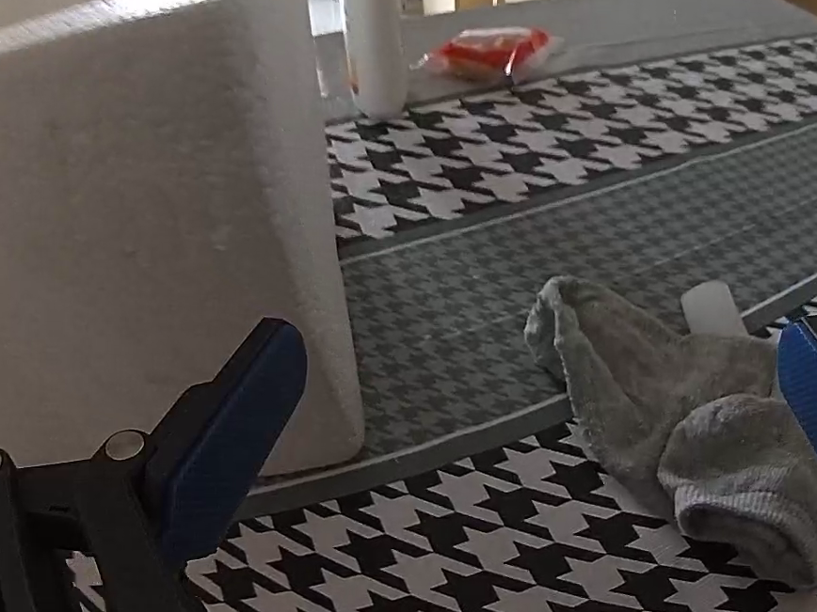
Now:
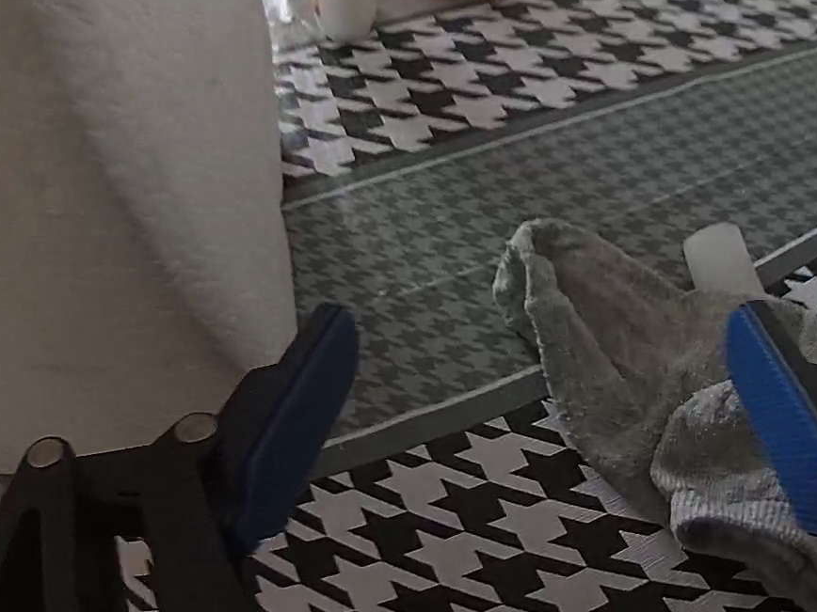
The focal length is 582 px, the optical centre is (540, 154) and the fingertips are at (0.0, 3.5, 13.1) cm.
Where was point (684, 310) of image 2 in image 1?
[682, 350]
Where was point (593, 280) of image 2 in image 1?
[607, 325]
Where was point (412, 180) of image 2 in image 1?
[449, 243]
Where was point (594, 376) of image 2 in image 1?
[609, 400]
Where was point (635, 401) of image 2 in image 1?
[643, 421]
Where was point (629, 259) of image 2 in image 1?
[636, 310]
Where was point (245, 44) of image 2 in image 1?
[303, 114]
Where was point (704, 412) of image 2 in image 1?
[700, 424]
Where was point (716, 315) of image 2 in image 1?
[709, 352]
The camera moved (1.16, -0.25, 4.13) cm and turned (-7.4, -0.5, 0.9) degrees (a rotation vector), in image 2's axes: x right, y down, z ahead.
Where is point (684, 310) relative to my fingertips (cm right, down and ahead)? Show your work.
Same point in image 1: (682, 350)
Lens distortion: too large to triangulate
Estimated depth ≈ 17.8 cm
Right of the camera ≈ 4.6 cm
Down from the camera ≈ 5.0 cm
Offset = (right, down, depth) - fingertips = (4.6, 5.0, 17.8) - (0.0, 3.5, 13.1) = (4.6, 1.5, 4.7) cm
Would closing now pinch that exact spot? no
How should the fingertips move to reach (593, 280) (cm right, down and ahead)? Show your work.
Same point in image 1: (607, 325)
Lens distortion: too large to triangulate
Estimated depth ≈ 17.8 cm
Right of the camera = (x - centre x) * depth / focal length = (593 - 540) * 17.8 / 582 = 1.6 cm
Down from the camera = (y - centre y) * depth / focal length = (280 - 154) * 17.8 / 582 = 3.9 cm
Offset = (right, down, depth) - fingertips = (1.6, 3.9, 17.8) - (0.0, 3.5, 13.1) = (1.6, 0.4, 4.7) cm
Would closing now pinch that exact spot? no
